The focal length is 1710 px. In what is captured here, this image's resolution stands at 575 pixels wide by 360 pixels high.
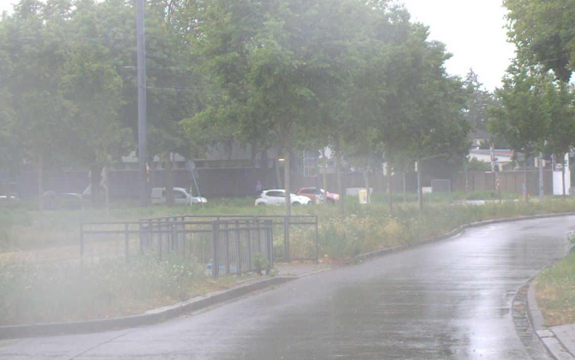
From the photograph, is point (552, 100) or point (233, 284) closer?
point (233, 284)

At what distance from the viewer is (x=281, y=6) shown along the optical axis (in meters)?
37.2

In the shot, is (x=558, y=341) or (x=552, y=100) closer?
(x=558, y=341)

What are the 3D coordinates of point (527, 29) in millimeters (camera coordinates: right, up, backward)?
(8679, 5399, -61639)

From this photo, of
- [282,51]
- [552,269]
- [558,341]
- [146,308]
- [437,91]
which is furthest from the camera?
[437,91]

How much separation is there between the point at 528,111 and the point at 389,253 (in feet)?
132

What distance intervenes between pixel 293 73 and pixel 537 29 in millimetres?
28135

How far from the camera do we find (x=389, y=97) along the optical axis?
4400cm

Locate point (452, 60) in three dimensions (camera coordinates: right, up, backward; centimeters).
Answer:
(487, 348, -5026)

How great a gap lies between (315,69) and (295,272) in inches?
356

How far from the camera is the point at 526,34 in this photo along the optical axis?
202ft

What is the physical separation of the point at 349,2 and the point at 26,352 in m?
19.8

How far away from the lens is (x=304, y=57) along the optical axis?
35.5m

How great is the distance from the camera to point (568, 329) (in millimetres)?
17774

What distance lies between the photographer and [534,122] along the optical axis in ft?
248

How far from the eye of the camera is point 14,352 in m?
18.0

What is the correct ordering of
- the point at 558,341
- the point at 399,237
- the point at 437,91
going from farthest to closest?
1. the point at 437,91
2. the point at 399,237
3. the point at 558,341

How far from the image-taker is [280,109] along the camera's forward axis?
3689 centimetres

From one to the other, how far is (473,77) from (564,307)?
36.6 meters

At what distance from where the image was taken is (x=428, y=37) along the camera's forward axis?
161 feet

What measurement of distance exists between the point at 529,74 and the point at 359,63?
130 feet

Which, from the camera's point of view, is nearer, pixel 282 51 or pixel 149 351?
pixel 149 351

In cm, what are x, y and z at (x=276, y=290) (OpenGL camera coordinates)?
(-16, -162, -2508)
